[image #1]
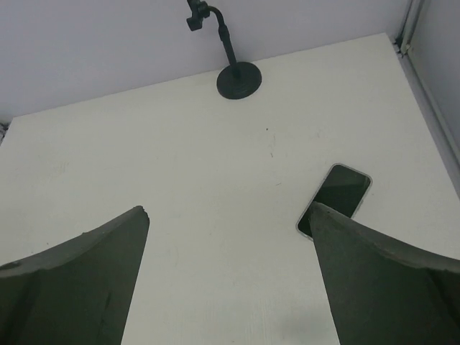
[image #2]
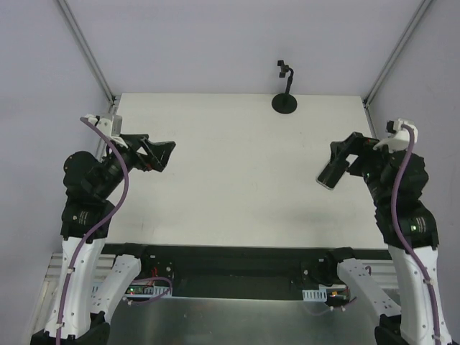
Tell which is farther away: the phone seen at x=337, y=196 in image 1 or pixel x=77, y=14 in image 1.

pixel x=77, y=14 in image 1

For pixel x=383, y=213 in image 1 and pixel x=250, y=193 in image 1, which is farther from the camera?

pixel x=250, y=193 in image 1

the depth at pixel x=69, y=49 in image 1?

about 67.5 centimeters

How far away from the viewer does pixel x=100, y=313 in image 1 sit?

about 9.6 centimeters

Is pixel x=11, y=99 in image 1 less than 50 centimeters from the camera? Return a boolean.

false

